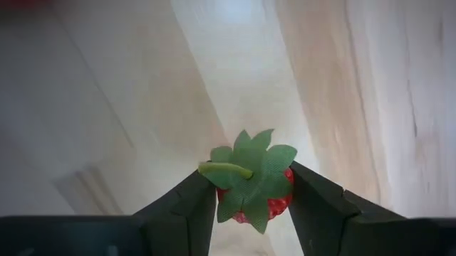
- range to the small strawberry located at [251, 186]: 8.7 centimetres
